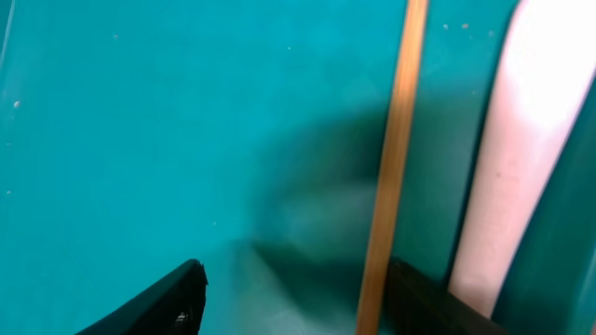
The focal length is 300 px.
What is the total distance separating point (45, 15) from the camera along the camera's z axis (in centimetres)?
17.2

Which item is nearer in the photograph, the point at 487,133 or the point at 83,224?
the point at 487,133

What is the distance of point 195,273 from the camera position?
87 millimetres

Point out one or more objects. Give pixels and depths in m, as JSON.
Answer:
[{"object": "white plastic fork", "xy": [531, 140], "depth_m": 0.085}, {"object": "wooden stick", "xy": [396, 159], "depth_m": 0.102}]

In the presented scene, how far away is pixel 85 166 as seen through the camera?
0.510 ft

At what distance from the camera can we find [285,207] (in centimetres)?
11.6

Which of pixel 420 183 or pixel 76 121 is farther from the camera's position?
pixel 76 121

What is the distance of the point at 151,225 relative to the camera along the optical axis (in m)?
0.138

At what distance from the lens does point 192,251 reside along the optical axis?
0.130 m

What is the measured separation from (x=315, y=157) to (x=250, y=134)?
0.095 ft

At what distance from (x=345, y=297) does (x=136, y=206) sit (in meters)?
0.103

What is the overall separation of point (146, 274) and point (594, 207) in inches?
6.34

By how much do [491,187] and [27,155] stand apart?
22.8cm

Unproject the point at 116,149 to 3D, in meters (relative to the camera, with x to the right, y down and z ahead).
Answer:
(-0.088, -0.008, 0.148)

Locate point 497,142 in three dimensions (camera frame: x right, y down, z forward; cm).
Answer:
(5.9, -0.7, 8.8)

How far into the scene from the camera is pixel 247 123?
12.4 centimetres

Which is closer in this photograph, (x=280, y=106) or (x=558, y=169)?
(x=558, y=169)

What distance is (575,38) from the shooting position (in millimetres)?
81
